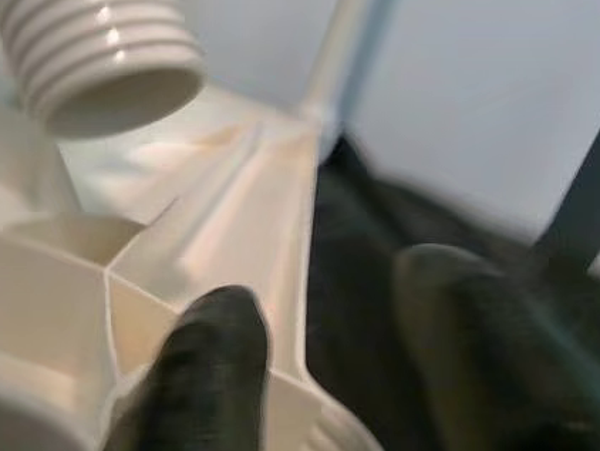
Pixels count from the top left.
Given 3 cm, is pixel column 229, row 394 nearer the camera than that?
no
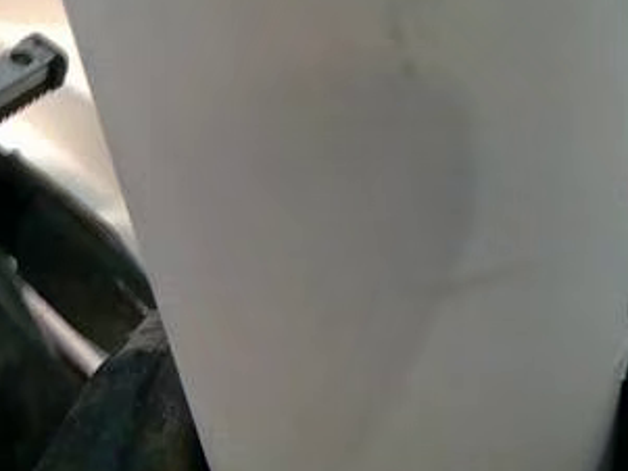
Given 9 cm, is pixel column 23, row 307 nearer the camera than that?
no
